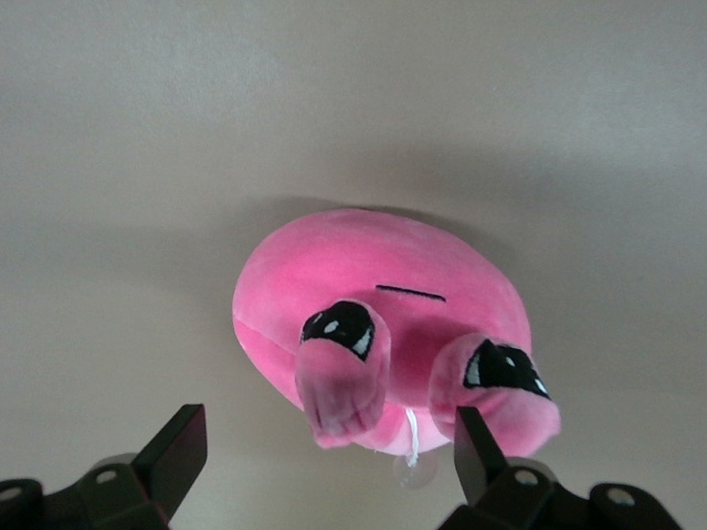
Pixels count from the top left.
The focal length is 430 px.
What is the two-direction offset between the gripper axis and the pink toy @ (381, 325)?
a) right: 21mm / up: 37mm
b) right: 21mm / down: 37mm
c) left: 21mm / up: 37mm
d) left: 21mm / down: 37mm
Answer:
a) right: 21mm / up: 37mm
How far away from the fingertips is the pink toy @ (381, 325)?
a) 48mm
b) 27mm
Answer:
a) 48mm
